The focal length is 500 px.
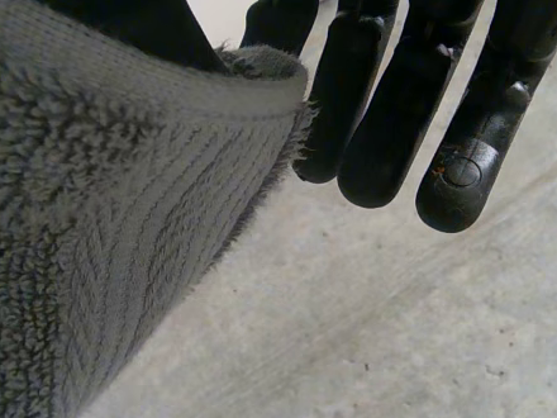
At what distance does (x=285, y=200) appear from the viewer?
0.863 m

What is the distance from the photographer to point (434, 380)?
2.257 feet

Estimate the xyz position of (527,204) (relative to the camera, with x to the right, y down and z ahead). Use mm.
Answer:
(390, -7, 765)

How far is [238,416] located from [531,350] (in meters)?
0.428

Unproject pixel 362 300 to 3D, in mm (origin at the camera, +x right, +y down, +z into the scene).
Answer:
(129, 141, 759)

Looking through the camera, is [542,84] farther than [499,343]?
Yes

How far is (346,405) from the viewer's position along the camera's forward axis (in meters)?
0.700

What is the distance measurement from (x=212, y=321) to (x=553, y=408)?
50.6 centimetres

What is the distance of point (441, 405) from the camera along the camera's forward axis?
2.204 ft

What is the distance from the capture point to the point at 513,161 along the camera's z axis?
2.624 ft

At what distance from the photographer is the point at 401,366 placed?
70.5 cm

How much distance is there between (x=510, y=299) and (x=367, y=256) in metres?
0.219

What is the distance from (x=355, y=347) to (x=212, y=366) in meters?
0.222

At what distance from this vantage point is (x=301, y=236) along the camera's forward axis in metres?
0.828

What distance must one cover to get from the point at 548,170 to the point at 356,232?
32.3cm

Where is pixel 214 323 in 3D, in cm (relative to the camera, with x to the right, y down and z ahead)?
(-10.1, 18.3, 79.7)

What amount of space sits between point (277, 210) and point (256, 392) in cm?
29.6

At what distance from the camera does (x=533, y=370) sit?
66.4cm

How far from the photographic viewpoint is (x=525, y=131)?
32.18 inches
